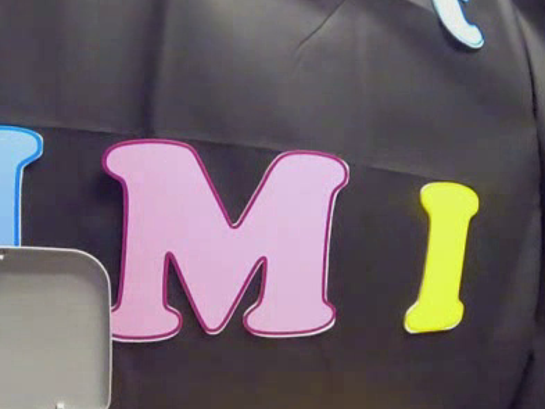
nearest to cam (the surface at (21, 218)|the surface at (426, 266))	the surface at (21, 218)
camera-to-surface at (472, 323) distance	0.798 meters
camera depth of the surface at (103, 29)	0.585 meters
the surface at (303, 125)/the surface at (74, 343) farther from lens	the surface at (303, 125)
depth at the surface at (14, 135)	0.521 meters
